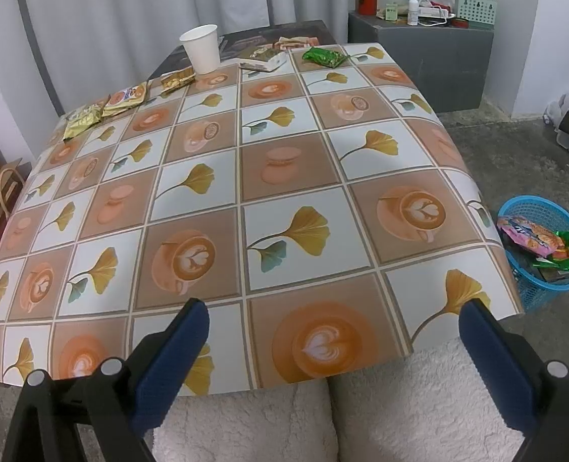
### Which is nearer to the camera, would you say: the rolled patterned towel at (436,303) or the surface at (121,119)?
not found

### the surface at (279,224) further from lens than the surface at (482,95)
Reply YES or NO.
NO

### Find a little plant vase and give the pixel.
not visible

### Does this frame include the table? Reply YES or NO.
YES

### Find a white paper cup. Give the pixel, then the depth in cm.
(202,48), 47.7 cm

